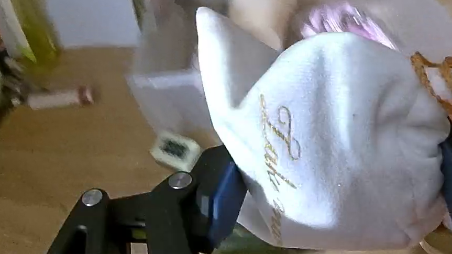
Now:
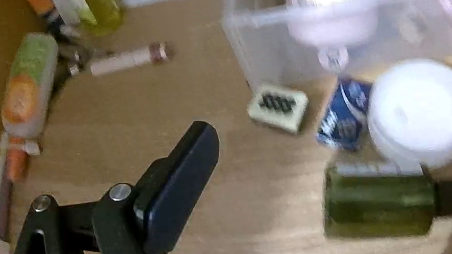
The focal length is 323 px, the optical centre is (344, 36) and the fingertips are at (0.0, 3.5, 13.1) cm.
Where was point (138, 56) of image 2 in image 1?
[68, 96]
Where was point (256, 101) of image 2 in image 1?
[157, 145]
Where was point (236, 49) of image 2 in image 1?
[141, 103]
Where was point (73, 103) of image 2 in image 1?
[14, 132]
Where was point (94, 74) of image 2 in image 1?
[31, 108]
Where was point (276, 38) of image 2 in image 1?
[171, 97]
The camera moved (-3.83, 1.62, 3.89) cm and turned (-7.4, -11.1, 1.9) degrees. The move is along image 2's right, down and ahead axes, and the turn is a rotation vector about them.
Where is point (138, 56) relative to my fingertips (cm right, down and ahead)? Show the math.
Same point in image 1: (68, 96)
Lens distortion: too large to triangulate
Estimated depth ≈ 22.7 cm
Right of the camera ≈ -17.1 cm
Down from the camera ≈ 1.7 cm
Offset = (right, down, depth) − fingertips = (-17.1, 1.7, 22.7) − (0.0, 3.5, 13.1) = (-17.1, -1.8, 9.6) cm
Is that point where the fingertips would close? no
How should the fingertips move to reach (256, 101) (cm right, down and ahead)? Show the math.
Same point in image 1: (157, 145)
Lens distortion: too large to triangulate
Estimated depth ≈ 19.7 cm
Right of the camera ≈ -5.6 cm
Down from the camera ≈ 4.2 cm
Offset = (right, down, depth) − fingertips = (-5.6, 4.2, 19.7) − (0.0, 3.5, 13.1) = (-5.6, 0.7, 6.6) cm
Is that point where the fingertips would close? no
